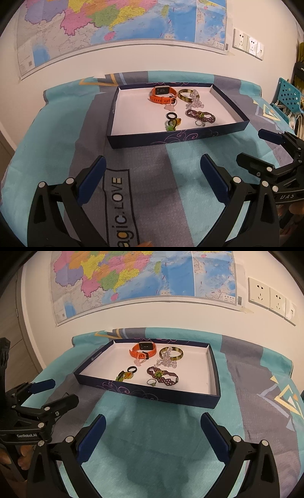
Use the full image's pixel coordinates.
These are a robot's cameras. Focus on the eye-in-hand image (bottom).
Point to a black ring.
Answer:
(132, 369)

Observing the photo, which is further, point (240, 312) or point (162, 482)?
point (240, 312)

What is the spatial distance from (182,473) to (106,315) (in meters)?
0.520

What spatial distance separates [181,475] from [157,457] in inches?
1.51

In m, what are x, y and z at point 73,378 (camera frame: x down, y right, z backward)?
(-0.011, -0.215, -0.262)

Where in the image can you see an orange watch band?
[142, 349]

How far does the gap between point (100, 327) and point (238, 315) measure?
0.530 meters

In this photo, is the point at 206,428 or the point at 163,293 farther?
the point at 163,293

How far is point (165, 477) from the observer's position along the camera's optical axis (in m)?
0.101

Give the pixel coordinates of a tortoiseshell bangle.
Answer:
(177, 354)

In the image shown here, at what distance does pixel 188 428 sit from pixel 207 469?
0.065m

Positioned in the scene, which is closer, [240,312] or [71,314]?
[240,312]

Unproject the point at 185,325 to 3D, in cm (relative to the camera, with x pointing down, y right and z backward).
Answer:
(-18.4, 10.5, -33.1)

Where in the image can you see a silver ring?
(152, 382)

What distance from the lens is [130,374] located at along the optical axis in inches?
9.38

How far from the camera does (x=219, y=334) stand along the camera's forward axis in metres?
0.303

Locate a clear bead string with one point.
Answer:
(166, 361)

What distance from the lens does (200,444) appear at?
12.7 cm

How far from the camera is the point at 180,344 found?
0.984 ft

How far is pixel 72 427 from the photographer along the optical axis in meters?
0.157

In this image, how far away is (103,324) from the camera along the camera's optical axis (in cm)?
41.8

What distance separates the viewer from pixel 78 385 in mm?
241

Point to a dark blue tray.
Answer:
(152, 396)
